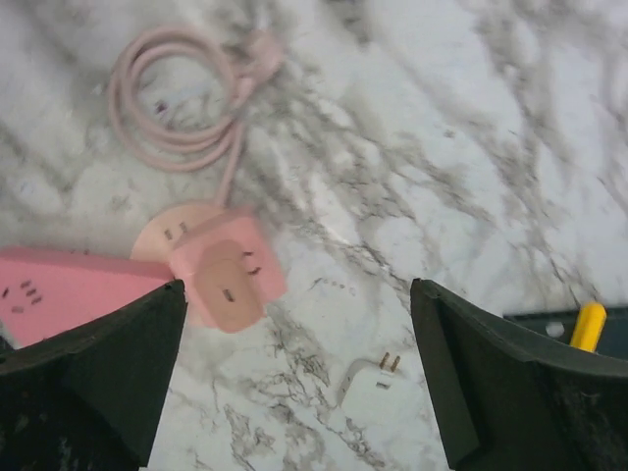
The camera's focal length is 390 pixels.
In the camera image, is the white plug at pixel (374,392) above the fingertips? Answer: No.
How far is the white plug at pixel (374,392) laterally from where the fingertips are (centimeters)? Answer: It's 6.5 centimeters to the right.
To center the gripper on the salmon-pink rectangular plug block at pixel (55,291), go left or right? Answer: That's left.
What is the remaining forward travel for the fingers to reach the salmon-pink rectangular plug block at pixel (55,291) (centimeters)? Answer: Approximately 6.0 centimeters.
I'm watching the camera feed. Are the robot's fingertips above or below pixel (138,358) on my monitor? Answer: In the frame, the robot's fingertips are above pixel (138,358).
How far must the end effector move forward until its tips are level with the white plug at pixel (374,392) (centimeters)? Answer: 5.2 centimeters or so.
